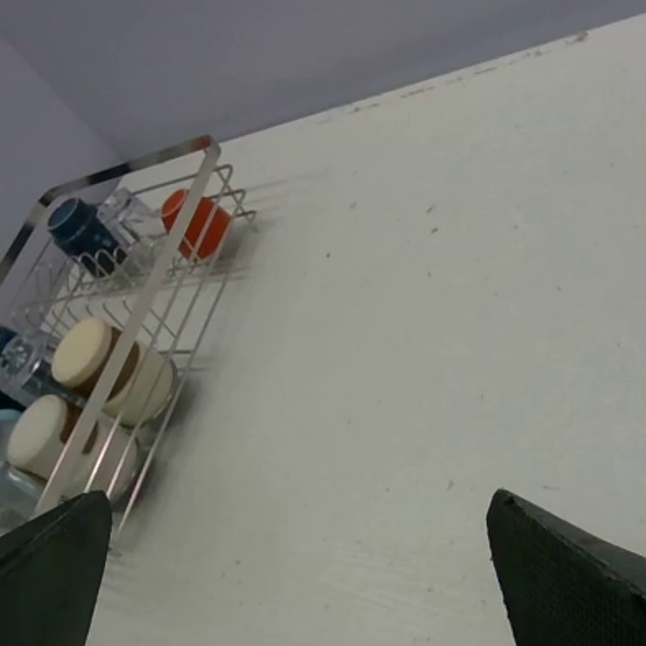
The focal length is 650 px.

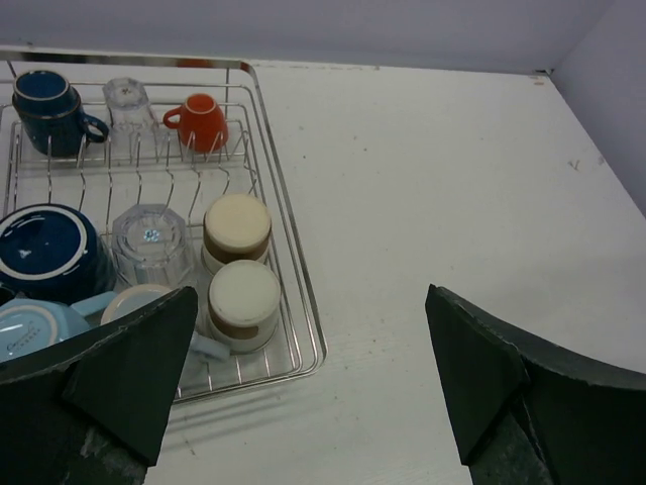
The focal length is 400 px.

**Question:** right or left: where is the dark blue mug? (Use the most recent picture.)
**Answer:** Left

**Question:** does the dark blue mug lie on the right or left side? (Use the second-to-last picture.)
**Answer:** Left

